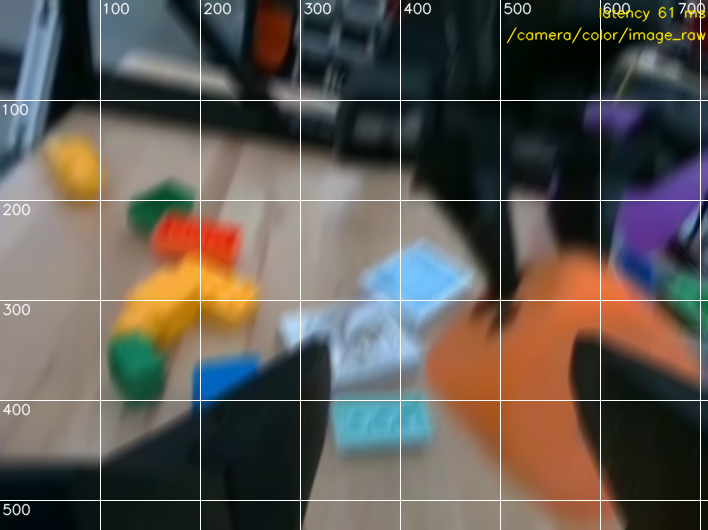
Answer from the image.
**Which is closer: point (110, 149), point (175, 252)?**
point (175, 252)

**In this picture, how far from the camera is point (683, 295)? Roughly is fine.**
0.42 meters

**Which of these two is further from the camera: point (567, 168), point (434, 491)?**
point (434, 491)

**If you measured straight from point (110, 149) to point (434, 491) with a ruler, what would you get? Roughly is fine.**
0.45 meters

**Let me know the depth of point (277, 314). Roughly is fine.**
0.41 meters

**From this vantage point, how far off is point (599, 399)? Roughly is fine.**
0.09 meters

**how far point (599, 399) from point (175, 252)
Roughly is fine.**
0.38 meters

